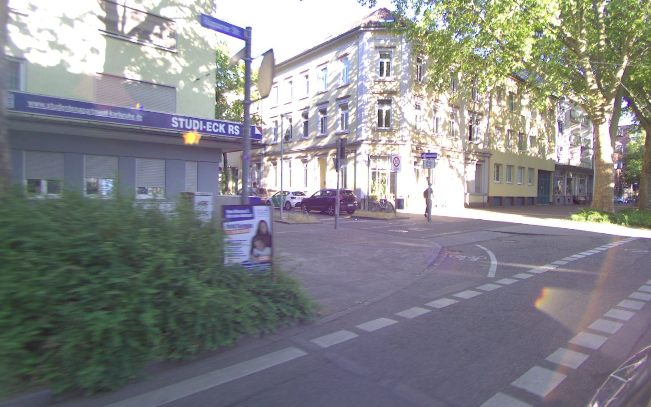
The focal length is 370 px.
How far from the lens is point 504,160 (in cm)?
3525

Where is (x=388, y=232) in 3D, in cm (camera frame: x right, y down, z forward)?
(236, 103, 1388)

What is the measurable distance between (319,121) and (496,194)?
17913 mm

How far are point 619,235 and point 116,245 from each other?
16.4 meters

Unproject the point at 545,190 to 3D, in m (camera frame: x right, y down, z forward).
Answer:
(25.95, -1.50, 43.23)

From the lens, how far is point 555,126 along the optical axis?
43508 mm

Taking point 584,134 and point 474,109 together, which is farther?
point 584,134

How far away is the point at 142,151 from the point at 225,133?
3.34 m

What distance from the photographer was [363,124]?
85.6 feet

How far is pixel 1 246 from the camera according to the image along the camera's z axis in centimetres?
302

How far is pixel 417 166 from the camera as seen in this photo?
27184mm

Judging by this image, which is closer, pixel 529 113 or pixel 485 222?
pixel 485 222

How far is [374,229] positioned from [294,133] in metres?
20.0

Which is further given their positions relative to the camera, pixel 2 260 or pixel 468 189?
pixel 468 189

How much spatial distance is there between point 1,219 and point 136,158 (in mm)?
12874

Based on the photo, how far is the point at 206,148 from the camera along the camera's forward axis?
651 inches

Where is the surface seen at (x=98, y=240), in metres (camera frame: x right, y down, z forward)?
(-2.15, 0.33, 3.51)

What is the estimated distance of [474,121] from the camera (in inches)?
1259

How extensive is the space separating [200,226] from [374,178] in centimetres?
2197

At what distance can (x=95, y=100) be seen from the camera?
46.0ft

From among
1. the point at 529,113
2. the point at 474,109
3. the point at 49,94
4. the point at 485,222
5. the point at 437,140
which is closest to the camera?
the point at 49,94

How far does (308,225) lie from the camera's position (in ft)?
48.6

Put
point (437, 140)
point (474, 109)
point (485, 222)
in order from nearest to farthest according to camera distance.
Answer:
point (485, 222)
point (437, 140)
point (474, 109)
